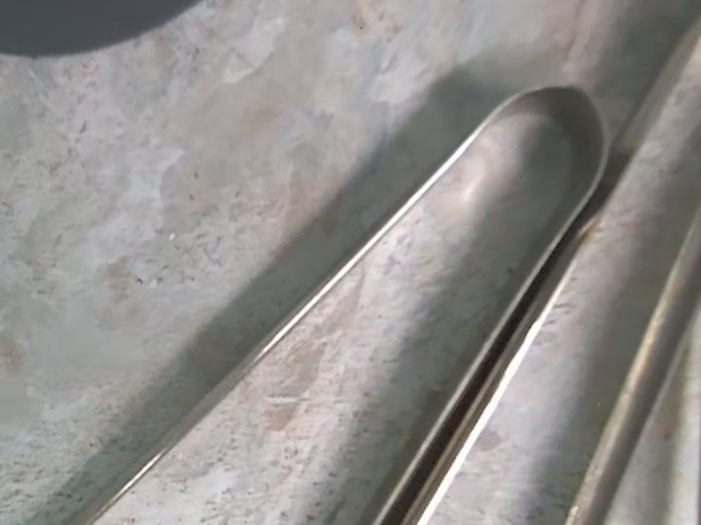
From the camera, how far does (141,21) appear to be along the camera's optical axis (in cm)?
17.8

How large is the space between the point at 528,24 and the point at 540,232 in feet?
0.14

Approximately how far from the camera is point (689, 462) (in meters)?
0.18

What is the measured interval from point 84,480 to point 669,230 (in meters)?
0.14

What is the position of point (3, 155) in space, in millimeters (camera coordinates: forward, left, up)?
(176, 86, 26)

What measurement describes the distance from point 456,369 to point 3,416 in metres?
0.11

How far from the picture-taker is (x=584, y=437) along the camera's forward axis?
0.18 m

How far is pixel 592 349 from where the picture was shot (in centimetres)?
18.0

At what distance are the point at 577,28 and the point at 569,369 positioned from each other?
6.8cm

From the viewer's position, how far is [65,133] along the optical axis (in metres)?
0.18

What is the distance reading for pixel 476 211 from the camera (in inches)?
7.14

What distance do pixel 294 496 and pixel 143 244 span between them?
69 millimetres

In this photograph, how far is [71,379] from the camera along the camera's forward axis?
17.4 cm

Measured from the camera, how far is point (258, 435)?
17.6 centimetres

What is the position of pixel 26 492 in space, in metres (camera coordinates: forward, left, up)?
(0.171, 0.083, -0.055)

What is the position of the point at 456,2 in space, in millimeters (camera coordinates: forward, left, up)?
(184, -20, 51)

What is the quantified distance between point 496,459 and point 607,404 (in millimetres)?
26

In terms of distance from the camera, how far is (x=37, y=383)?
17.3 cm
